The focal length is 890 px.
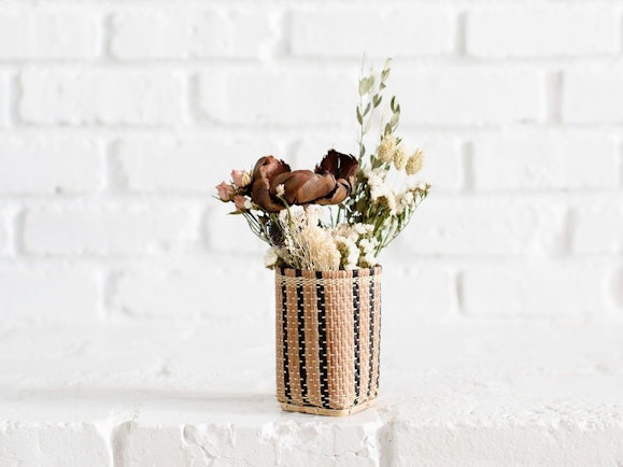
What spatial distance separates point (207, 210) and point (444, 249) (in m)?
0.32

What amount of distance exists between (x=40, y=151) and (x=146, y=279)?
22cm

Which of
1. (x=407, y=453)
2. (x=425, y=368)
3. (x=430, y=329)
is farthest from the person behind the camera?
(x=430, y=329)

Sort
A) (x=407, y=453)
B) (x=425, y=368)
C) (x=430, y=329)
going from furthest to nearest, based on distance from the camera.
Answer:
1. (x=430, y=329)
2. (x=425, y=368)
3. (x=407, y=453)

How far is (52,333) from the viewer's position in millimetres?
1152

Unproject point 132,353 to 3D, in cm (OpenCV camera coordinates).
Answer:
(-21, 14, 103)

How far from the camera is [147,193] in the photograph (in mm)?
1191

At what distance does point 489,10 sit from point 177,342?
595 mm

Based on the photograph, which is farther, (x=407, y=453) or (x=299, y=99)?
(x=299, y=99)

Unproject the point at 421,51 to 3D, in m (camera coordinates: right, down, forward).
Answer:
(0.15, -0.24, 1.18)

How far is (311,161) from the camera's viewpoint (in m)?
1.18

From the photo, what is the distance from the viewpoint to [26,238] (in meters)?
1.20

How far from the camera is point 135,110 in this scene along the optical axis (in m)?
1.19

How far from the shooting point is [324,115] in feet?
3.89

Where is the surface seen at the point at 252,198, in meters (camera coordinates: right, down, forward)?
(-0.05, -0.03, 0.78)

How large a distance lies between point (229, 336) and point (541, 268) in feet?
1.41

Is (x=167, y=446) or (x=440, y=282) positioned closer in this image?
(x=167, y=446)

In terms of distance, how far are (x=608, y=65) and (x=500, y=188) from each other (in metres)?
0.22

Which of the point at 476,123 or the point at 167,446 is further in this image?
the point at 476,123

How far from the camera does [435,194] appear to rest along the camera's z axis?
3.89 feet

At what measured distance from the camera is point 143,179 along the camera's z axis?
1.19 m

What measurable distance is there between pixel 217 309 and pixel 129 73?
34cm

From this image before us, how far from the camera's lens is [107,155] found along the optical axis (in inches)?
46.9
